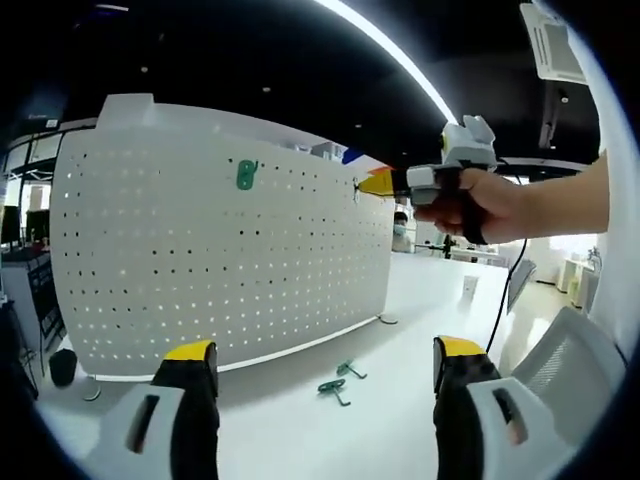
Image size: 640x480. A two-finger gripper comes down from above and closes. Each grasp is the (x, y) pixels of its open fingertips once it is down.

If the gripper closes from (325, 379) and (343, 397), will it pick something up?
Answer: Yes

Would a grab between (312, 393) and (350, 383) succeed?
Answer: Yes

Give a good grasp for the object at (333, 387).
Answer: [[327, 380], [339, 397]]

